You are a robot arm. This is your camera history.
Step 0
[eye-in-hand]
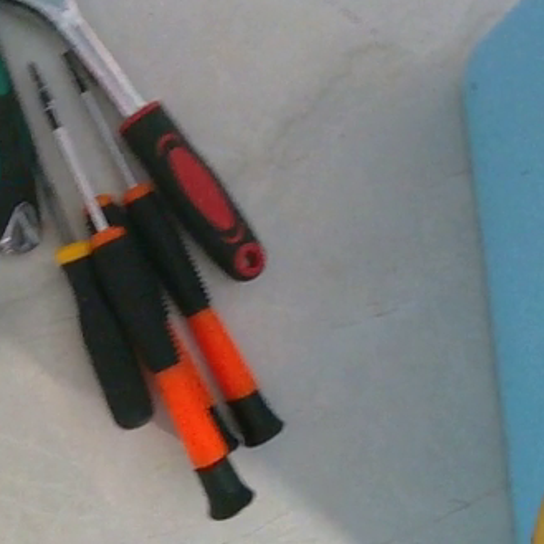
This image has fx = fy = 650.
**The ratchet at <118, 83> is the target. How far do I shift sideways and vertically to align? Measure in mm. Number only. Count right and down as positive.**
-29, -35

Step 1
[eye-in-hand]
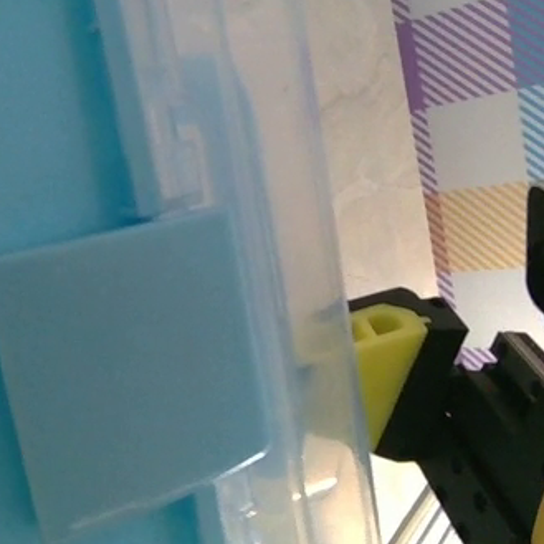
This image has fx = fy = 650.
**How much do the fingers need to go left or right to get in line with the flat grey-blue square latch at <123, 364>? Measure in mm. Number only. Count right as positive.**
-14

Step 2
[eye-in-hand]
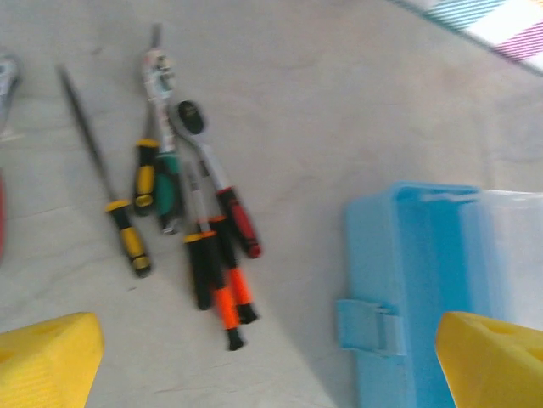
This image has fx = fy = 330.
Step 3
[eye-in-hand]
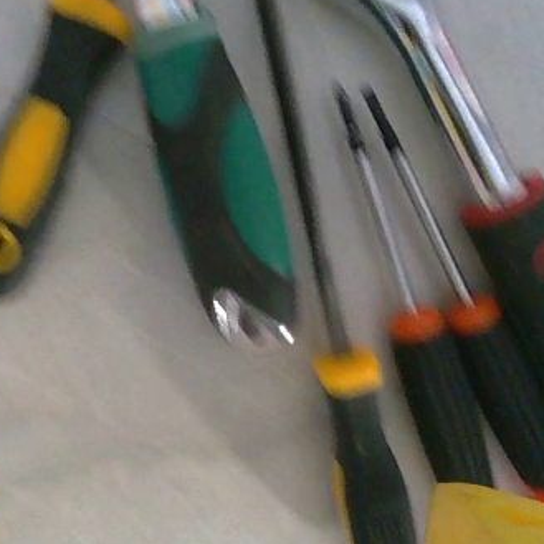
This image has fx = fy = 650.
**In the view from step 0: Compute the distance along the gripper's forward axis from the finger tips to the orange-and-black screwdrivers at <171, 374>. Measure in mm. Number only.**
98

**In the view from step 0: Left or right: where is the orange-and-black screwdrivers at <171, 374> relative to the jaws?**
left

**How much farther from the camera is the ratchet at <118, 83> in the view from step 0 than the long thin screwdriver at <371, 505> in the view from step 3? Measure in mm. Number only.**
82

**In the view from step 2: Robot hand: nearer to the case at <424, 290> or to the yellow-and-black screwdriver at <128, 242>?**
yellow-and-black screwdriver

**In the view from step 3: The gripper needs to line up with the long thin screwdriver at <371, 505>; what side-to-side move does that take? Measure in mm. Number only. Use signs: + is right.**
34

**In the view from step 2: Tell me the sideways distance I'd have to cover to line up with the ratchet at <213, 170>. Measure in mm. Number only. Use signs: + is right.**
-47

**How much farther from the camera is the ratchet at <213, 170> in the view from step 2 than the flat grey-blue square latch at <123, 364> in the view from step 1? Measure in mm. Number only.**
180

